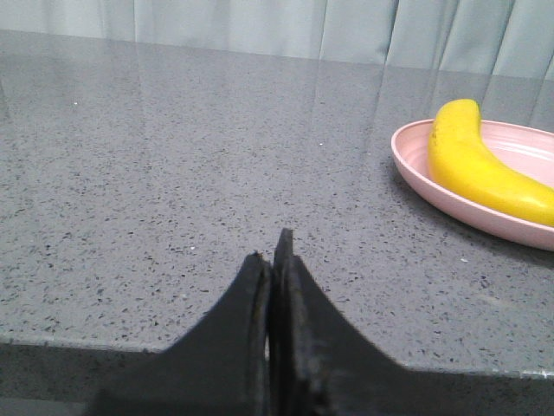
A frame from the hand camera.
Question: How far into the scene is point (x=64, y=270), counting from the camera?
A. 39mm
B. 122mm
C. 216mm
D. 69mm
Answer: C

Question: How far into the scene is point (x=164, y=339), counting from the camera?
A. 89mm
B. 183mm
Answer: B

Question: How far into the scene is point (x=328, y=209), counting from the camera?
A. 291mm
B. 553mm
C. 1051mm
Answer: A

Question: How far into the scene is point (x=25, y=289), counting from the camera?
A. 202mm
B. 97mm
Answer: A

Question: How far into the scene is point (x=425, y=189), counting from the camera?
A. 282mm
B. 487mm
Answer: A

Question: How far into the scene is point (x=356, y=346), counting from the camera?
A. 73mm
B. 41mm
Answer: A

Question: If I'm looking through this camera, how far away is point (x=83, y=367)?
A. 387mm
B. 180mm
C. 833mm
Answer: B

